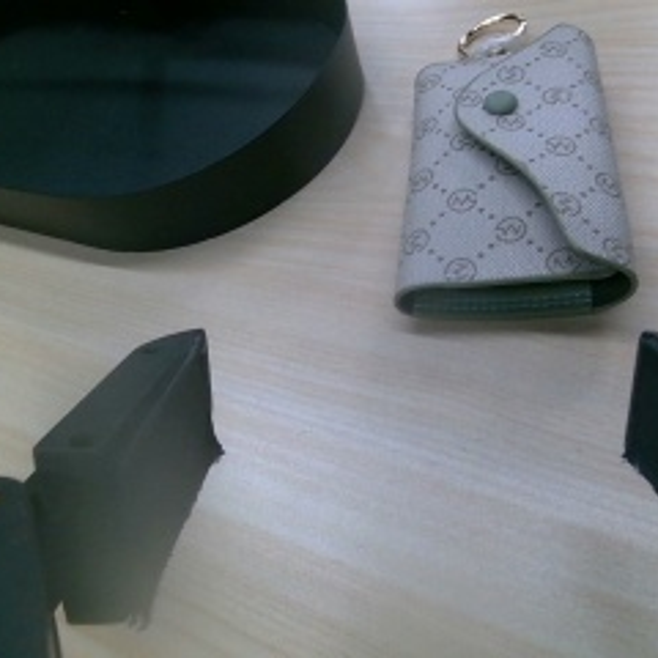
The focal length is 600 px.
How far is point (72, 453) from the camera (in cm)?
6.4
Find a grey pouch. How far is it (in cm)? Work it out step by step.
Pixel: (514, 248)
Endpoints: (412, 171), (615, 171)
Size in pixels = 615 - 412 = 203 px
Actual size ≈ 5.9 cm
Distance = focal length * actual size / size in pixels = 600 * 5.9 / 203 = 17.4 cm
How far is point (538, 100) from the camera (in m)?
0.18
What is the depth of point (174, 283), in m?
0.21
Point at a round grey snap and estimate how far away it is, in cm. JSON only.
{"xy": [497, 102], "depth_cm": 18.4}
